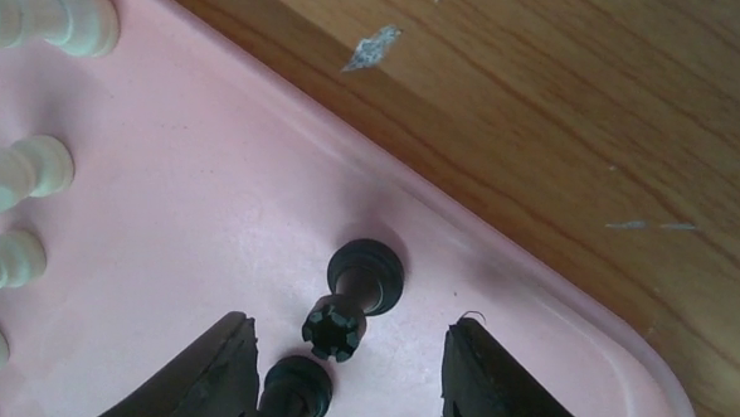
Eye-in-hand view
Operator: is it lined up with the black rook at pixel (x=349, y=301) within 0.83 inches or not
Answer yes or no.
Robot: yes
